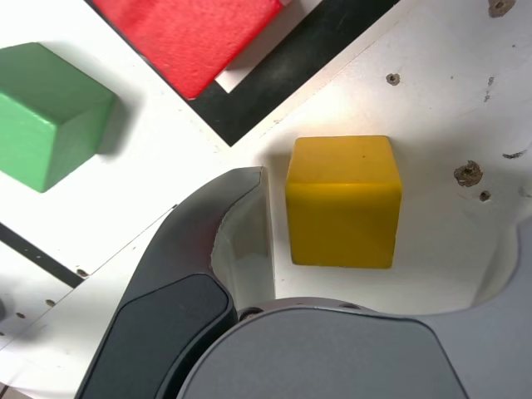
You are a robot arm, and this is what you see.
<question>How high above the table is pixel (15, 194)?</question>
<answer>approximately 0.0 cm</answer>
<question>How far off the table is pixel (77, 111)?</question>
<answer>approximately 2.6 cm</answer>
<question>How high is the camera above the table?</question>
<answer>approximately 13.8 cm</answer>
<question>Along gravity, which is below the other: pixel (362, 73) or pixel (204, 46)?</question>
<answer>pixel (362, 73)</answer>
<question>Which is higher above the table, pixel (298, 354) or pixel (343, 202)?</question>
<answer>pixel (298, 354)</answer>
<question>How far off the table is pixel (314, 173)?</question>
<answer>approximately 3.3 cm</answer>
